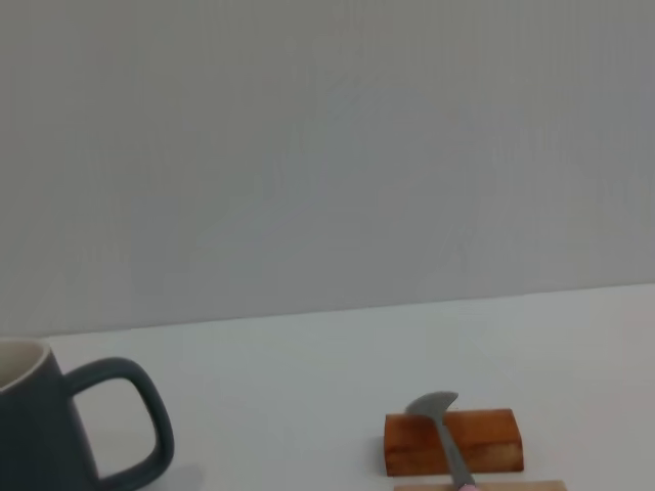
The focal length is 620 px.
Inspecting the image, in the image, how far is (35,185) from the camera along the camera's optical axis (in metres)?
0.488

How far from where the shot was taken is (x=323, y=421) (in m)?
0.342

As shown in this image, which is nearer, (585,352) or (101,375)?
(101,375)

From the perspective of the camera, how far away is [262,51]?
450mm

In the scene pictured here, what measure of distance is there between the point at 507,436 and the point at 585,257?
10.02 inches

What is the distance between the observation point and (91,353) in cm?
48.3

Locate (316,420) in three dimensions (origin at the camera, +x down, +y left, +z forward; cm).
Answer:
(9.6, 1.0, 34.3)

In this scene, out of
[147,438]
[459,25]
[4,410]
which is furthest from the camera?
[459,25]

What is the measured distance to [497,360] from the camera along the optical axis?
39.4 cm

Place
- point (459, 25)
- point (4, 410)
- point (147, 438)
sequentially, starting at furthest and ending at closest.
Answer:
point (459, 25) → point (147, 438) → point (4, 410)

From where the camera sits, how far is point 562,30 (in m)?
0.441

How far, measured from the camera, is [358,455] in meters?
0.306

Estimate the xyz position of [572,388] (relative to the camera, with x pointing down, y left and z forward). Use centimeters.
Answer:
(7.9, -13.3, 35.0)

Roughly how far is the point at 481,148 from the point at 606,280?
5.87 inches

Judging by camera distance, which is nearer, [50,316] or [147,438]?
[147,438]

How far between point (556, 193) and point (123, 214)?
0.338 meters

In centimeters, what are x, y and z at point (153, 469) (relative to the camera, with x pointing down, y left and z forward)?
(9.8, 8.0, 27.6)

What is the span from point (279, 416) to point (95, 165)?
25.6 cm

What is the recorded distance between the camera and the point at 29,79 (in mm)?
461

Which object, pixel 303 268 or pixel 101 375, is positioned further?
pixel 303 268

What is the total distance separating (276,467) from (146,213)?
0.261 m

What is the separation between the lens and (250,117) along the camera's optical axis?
1.528ft

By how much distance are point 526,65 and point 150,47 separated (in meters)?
0.271
